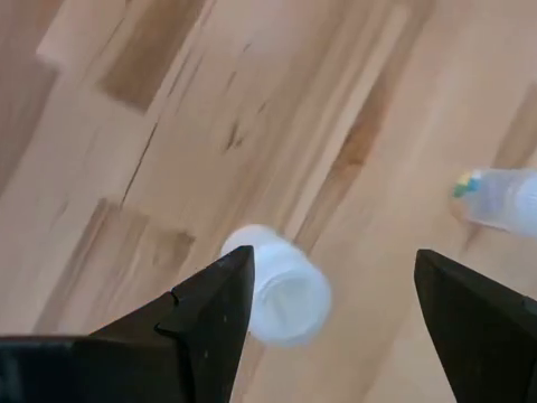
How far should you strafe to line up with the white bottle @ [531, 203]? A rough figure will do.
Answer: 10 centimeters right
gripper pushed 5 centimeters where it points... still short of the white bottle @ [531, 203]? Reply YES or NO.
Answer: YES
